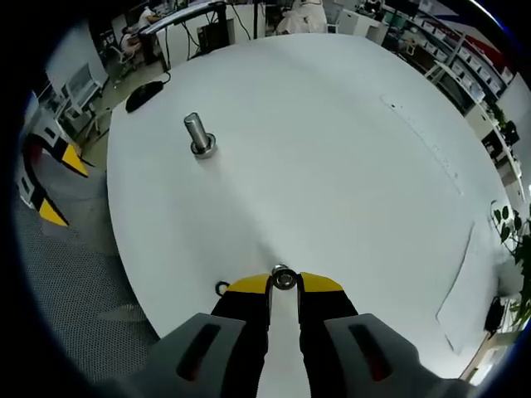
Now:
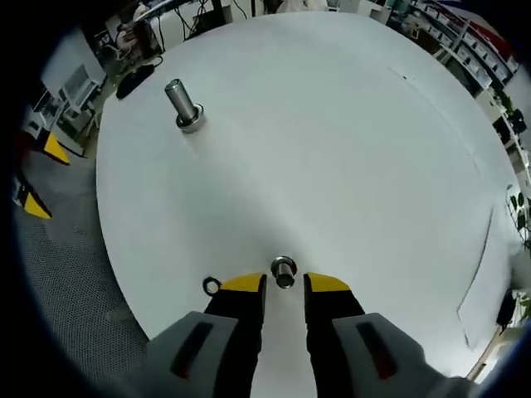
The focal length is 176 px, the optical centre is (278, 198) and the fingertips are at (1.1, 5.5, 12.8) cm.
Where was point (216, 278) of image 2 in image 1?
[225, 281]
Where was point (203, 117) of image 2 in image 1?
[215, 146]
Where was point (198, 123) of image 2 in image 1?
[211, 152]
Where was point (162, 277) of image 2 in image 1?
[175, 281]
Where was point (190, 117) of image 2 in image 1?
[204, 146]
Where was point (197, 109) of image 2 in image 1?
[209, 138]
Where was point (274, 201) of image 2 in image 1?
[273, 220]
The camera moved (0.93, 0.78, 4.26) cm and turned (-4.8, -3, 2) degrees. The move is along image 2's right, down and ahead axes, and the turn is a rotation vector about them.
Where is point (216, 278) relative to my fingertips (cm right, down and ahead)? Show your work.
Match in image 1: (225, 281)
Lens distortion: significant, but it mostly cancels in the depth
Without the rotation = (225, 281) rotated by (4.8, 3, -2) degrees = (239, 264)
Disparity in x = 239 - 216 = 23 px
Pixels from centre = 239 - 278 = -39 px
Depth = (focal length × move right - pixels from centre × move ahead) / disparity = (176 × 0.93 - (-39) × 4.26) / 23 = (163.68 - (-166.14)) / 23 = 329.82 / 23 = 14.3 cm
Right of the camera ≈ -5.7 cm
Down from the camera ≈ 7.5 cm
From the fingertips = (right, down, depth) - fingertips = (-5.7, 7.5, 14.3) - (1.1, 5.5, 12.8) = (-6.8, 2.0, 1.5) cm
Would the fingertips close on that exact spot? no
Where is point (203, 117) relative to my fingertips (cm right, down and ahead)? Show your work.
Match in image 1: (215, 146)
Lens distortion: too large to triangulate
Depth by eye ≈ 17.5 cm
Right of the camera ≈ -8.6 cm
Down from the camera ≈ -9.4 cm
From the fingertips = (right, down, depth) - fingertips = (-8.6, -9.4, 17.5) - (1.1, 5.5, 12.8) = (-9.7, -14.9, 4.7) cm
Would the fingertips close on that exact spot? no
